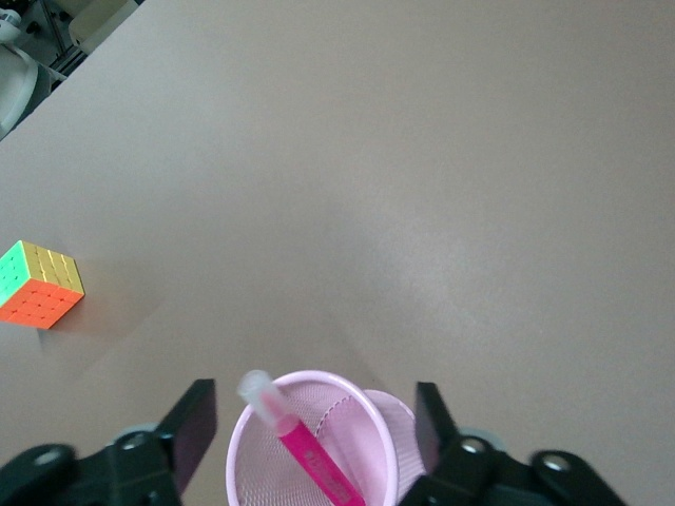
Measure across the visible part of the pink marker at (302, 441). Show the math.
Real size ≈ 1.3 cm
Edges: (290, 452), (311, 434)
Apparent size = √((311 - 290)² + (452 - 434)²) = 28 px
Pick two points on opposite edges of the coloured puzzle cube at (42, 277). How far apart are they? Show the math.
Real size ≈ 8.6 cm
Edges: (42, 248), (42, 328)
Apparent size = 328 - 248 = 80 px
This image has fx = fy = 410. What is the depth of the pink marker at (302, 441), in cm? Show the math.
Distance from the camera = focal length · real size / apparent size = 410 · 1.3 / 28 = 19.0 cm
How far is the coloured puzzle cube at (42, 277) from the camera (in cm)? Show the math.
Distance from the camera = focal length · real size / apparent size = 410 · 8.6 / 80 = 44.1 cm
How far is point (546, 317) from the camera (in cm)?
26.2
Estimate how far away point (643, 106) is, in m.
0.282
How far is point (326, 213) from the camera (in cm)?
35.6
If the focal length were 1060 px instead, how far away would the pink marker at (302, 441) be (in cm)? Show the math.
Distance from the camera = focal length · real size / apparent size = 1060 · 1.3 / 28 = 49.2 cm
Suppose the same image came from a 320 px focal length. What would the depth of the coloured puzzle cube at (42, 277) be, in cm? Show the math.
Distance from the camera = focal length · real size / apparent size = 320 · 8.6 / 80 = 34.4 cm
